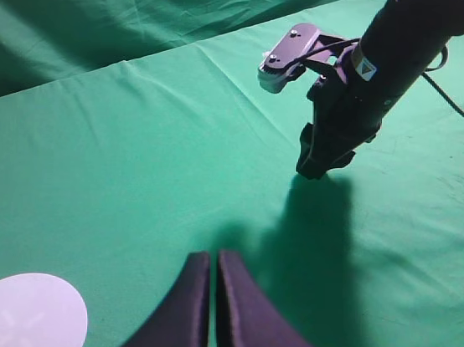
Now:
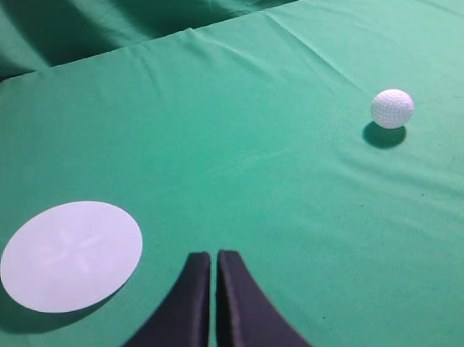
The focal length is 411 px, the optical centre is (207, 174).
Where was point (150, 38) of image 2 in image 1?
[82, 70]
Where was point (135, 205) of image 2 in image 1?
[77, 273]
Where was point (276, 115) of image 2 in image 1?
[212, 167]
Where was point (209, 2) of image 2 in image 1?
[142, 33]
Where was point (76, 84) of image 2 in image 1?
[5, 127]
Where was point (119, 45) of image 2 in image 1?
[50, 78]
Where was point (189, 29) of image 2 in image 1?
[123, 62]
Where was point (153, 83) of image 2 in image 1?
[89, 126]
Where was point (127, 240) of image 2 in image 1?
[72, 316]
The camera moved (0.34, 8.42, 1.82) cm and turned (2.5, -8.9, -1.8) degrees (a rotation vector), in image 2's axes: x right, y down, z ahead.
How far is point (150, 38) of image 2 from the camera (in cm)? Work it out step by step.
Same point in image 1: (82, 70)
Lens distortion: small
With the camera's turn undone = (82, 70) rotated by (-2.5, 8.9, 1.8) degrees = (153, 89)
Shift in y = 89 - 38 = 51 px
Pixels from centre = 89 - 174 = -85 px
Depth = (focal length * move down - pixels from centre * move ahead) / shift = (411 * 8.42 - (-85) * 1.82) / 51 = (3460.62 - (-154.7)) / 51 = 3615.32 / 51 = 70.9 cm
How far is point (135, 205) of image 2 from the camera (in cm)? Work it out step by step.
Same point in image 1: (77, 273)
Lens distortion: small
With the camera's turn undone = (77, 273) rotated by (-2.5, 8.9, 1.8) degrees = (140, 285)
Shift in y = 285 - 205 = 80 px
Pixels from centre = 285 - 174 = 111 px
Depth = (focal length * move down - pixels from centre * move ahead) / shift = (411 * 8.42 - 111 * 1.82) / 80 = (3460.62 - 202.02) / 80 = 3258.6 / 80 = 40.7 cm
